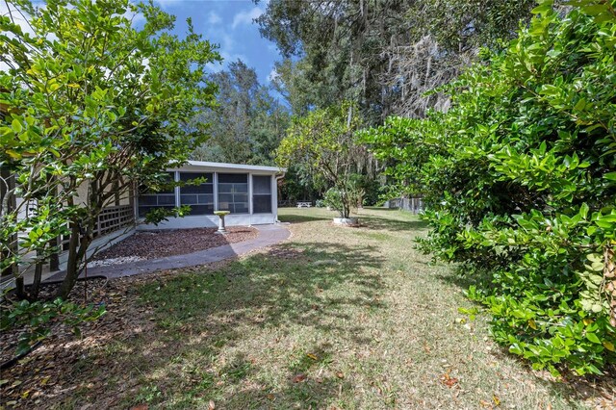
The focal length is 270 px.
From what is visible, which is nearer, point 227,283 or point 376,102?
point 227,283

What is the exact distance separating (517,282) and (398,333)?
125cm

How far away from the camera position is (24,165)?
184cm

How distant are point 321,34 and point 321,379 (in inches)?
507

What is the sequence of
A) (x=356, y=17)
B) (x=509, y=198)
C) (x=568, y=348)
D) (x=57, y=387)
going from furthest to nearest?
(x=356, y=17) → (x=509, y=198) → (x=57, y=387) → (x=568, y=348)

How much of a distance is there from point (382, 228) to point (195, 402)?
8.67 m

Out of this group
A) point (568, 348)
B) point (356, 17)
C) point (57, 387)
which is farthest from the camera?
point (356, 17)

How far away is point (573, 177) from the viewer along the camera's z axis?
176cm

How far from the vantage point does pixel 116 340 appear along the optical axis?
2.66m

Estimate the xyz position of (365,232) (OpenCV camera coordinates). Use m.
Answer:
(1.87, 0.89, 8.90)

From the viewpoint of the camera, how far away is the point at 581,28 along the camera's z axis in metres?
1.80

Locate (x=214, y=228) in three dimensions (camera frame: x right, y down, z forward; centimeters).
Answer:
(-364, 91, 1059)

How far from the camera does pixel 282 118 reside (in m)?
27.6

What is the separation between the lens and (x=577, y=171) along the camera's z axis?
5.86ft

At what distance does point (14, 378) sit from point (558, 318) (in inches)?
159

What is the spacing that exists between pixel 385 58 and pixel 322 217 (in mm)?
7737

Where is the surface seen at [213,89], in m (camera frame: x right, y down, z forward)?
(-1.44, -1.76, 4.15)

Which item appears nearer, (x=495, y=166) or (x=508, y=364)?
(x=495, y=166)

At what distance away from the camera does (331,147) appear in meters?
9.74

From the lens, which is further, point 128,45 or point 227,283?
point 227,283

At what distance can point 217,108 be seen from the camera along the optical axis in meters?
4.77

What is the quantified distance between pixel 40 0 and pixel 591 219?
17.5 feet

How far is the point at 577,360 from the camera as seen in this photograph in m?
1.72
